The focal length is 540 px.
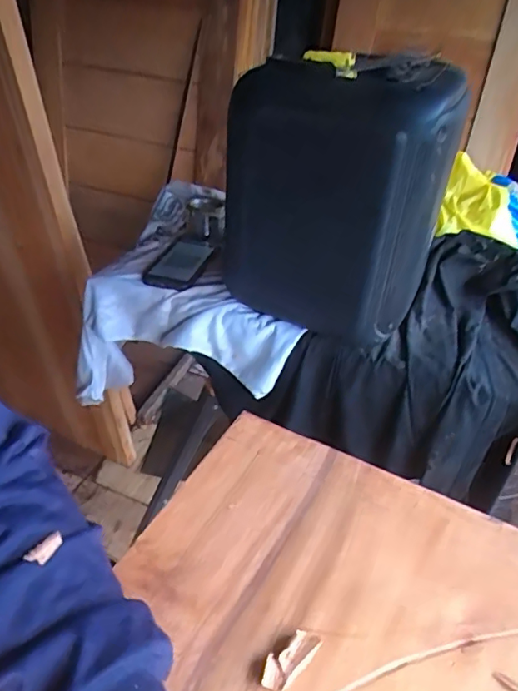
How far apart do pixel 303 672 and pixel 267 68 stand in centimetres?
57.3

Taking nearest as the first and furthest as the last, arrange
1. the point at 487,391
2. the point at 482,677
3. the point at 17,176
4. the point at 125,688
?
the point at 125,688
the point at 482,677
the point at 487,391
the point at 17,176

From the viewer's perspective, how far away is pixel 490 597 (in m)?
0.436

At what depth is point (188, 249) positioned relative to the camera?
2.987ft

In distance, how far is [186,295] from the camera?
80.9 cm

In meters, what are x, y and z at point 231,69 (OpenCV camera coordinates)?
(-0.083, -0.818, 1.596)

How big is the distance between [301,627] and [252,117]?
53.0 centimetres

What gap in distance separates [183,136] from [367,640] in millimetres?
1643

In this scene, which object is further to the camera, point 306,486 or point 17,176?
point 17,176

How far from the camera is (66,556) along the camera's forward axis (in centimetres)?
29.8

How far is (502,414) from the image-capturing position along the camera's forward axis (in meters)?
0.671

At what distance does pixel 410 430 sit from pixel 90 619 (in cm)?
54.0

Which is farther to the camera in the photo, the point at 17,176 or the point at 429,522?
the point at 17,176

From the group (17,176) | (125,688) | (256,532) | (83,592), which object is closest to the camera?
(125,688)

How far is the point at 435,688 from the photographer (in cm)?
37.9

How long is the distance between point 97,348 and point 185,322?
0.634ft

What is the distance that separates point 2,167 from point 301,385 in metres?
0.717

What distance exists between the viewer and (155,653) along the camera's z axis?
0.289 m

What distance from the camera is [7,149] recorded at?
0.979 metres

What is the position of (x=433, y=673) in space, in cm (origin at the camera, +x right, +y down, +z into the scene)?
(12.5, 23.6, 38.7)

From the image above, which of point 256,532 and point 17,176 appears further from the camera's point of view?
point 17,176

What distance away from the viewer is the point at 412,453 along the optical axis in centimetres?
73.5

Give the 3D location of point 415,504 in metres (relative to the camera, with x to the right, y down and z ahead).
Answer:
(0.147, 0.149, 0.505)
